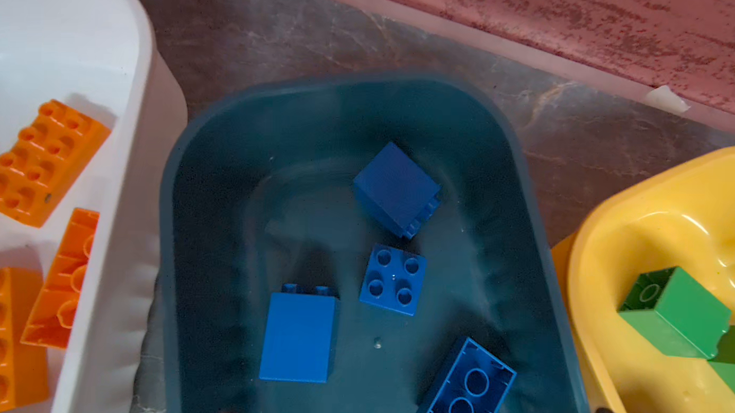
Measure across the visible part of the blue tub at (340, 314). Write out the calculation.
True span ≈ 16.5 cm
Opposite edges: (164, 322), (562, 306)
Span in pixels = √((562 − 164)² + (322 − 306)²) = 398 px
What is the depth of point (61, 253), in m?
0.179
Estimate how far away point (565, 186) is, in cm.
24.8
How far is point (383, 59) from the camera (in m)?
0.254
